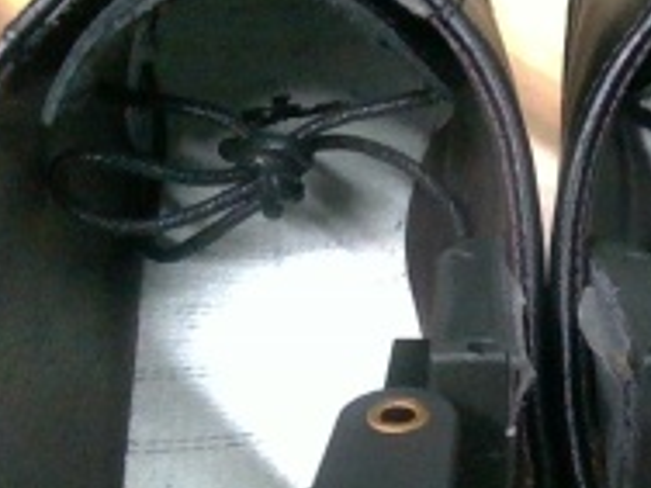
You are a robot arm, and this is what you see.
From the viewpoint of this shot, is pixel (77, 375) under 36cm away? Reply YES or NO.
=> YES
Does the camera see pixel (5, 451) at a greater distance than pixel (39, 91)? Reply YES or NO.
=> NO
Tell me the distance from the camera to pixel (306, 441).
=> I'd estimate 18.9cm.
i need the depth for pixel (88, 309)
=> Roughly 18.3cm from the viewpoint.
What's the z-distance of pixel (157, 257) from the camera?
=> Estimated at 21.0cm.
Calculate the distance from pixel (77, 375) to pixel (5, 451).
=> Roughly 4.2cm in a straight line.
